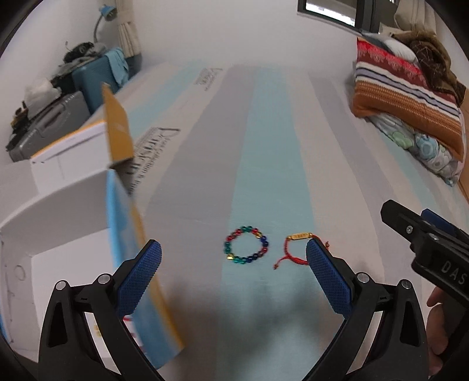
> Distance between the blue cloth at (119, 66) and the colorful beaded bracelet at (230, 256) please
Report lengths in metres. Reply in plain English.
Straight line: 1.125m.
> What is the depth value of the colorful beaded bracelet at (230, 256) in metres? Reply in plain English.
That's 0.248m.
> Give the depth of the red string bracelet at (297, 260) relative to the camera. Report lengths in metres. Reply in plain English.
Roughly 0.241m.
